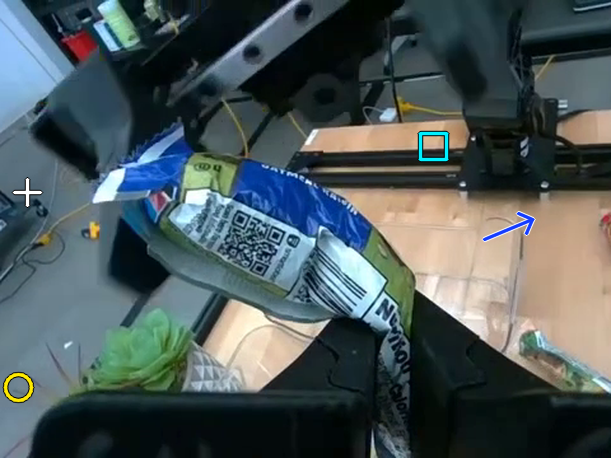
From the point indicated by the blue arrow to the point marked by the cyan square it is 225 mm.
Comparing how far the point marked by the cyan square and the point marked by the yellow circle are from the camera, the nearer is the point marked by the cyan square.
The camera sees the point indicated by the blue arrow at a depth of 534 mm.
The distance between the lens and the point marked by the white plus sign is 3488 mm.
